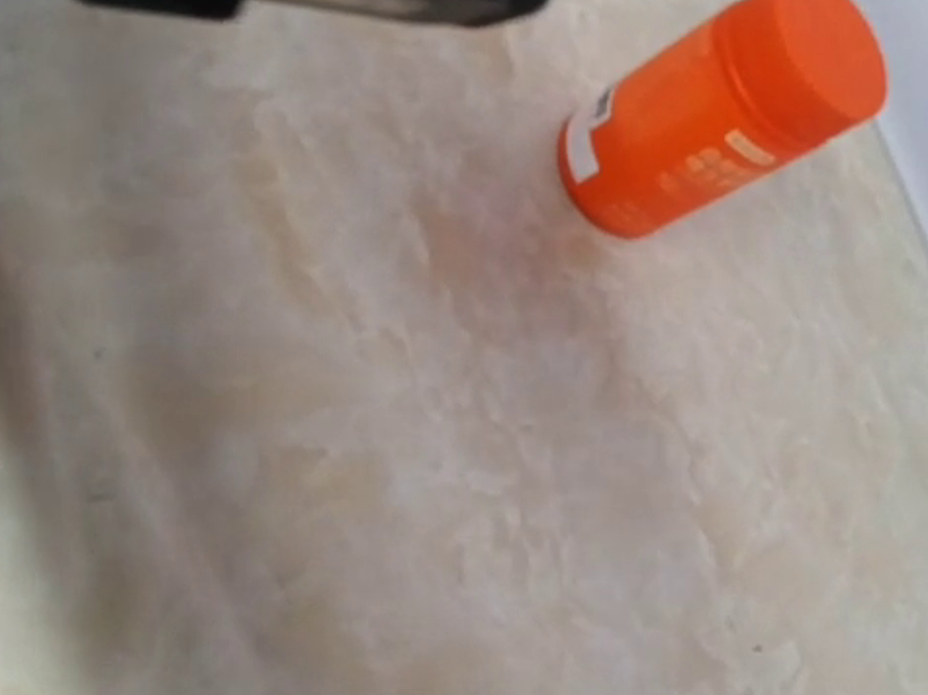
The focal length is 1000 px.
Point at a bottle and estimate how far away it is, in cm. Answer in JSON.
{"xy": [782, 75], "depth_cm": 26.8}
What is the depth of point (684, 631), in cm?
33.1
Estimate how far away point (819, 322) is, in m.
0.41
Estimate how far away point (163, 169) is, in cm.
27.0
